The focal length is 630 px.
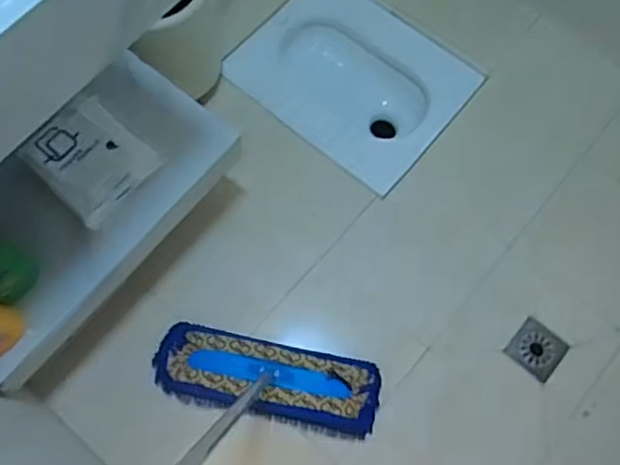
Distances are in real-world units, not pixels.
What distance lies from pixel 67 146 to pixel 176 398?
0.56 m

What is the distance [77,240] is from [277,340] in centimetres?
47.3

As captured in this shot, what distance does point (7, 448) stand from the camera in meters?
1.09

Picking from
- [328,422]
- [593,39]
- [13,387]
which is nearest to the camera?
[13,387]

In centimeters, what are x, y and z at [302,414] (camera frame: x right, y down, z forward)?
(-1.6, 37.8, 131.8)

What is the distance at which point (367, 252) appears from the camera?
1436 mm

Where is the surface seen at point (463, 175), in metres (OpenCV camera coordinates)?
(0.391, -0.145, 1.589)

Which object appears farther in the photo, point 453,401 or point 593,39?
point 593,39

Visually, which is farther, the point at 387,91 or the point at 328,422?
the point at 387,91

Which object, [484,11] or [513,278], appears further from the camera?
[484,11]

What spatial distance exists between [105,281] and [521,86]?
1165mm

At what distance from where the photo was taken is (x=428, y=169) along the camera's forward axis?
1.60 meters

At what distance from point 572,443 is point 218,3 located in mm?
1421

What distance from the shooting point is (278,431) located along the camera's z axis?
1.31m

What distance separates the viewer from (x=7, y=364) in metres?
1.08

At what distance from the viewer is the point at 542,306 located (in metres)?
1.42

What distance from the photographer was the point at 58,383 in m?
1.27

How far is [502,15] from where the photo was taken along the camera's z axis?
1.70m

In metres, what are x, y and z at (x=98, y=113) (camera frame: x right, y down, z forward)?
(-0.401, -0.225, 1.192)

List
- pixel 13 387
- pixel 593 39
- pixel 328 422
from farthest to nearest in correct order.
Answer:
pixel 593 39 > pixel 328 422 > pixel 13 387

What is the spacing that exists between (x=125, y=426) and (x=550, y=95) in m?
1.31

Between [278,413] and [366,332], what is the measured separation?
0.838 feet

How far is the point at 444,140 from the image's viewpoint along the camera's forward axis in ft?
5.40
